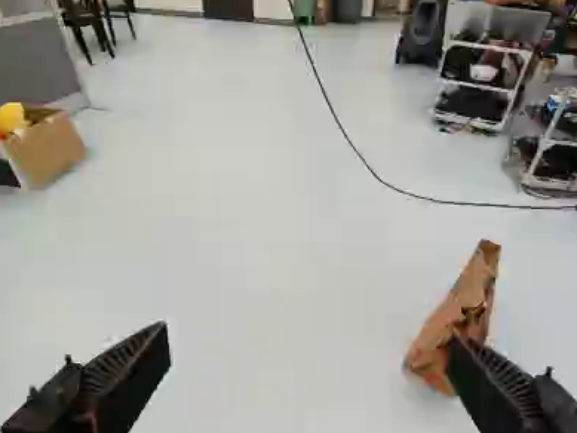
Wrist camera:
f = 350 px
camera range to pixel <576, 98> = 218cm
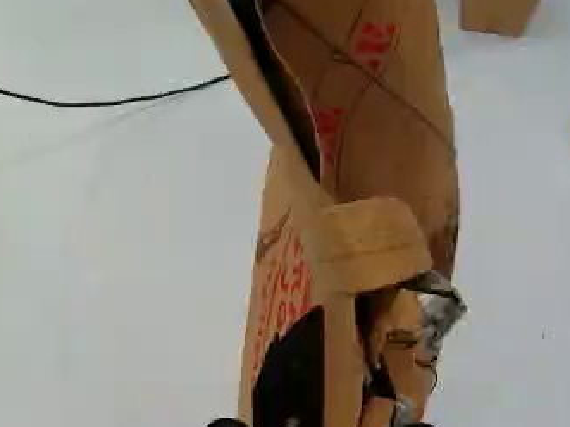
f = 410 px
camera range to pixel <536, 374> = 77cm
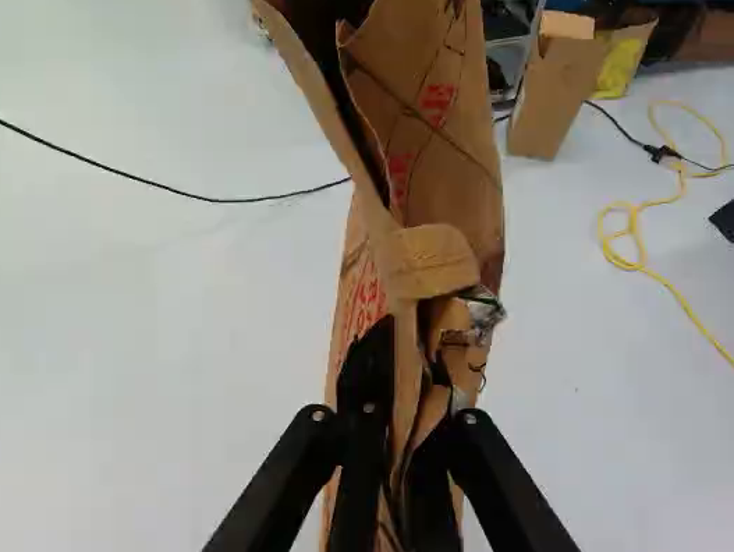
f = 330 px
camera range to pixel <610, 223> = 114cm
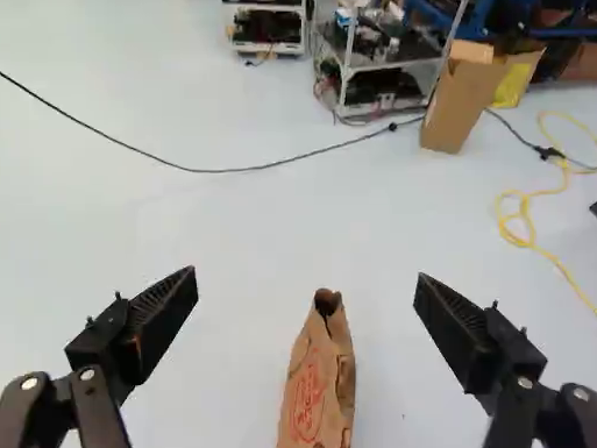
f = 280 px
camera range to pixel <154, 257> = 104cm
